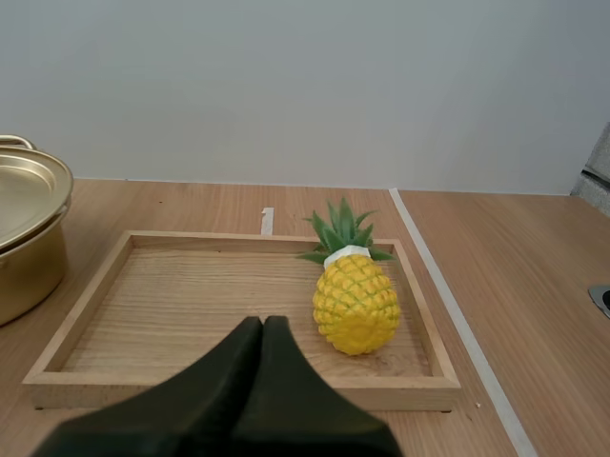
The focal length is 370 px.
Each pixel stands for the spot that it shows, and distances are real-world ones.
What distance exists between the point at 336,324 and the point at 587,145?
0.457 meters

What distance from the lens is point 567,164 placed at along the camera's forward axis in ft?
1.620

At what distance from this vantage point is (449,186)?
506 mm

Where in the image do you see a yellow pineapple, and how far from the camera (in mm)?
[355,303], 236 mm

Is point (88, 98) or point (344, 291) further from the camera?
point (88, 98)

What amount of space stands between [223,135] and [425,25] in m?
0.258

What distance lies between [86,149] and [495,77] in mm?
499

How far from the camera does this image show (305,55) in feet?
1.323

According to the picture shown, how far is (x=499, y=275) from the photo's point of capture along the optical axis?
36.0 centimetres

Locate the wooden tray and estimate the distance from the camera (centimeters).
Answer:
(96, 291), 28.1 centimeters

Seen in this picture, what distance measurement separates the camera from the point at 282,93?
16.77 inches

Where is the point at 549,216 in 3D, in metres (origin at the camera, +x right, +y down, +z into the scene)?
(0.309, -0.020, 0.467)

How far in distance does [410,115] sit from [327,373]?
1.081 feet

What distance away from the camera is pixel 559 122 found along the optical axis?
1.508ft

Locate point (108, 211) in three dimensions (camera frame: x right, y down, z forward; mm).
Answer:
(-224, -23, 413)

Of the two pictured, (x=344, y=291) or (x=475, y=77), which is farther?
(x=475, y=77)

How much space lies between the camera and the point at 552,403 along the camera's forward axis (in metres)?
0.247

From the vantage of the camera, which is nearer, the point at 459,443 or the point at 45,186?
the point at 459,443

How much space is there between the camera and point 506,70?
1.382ft
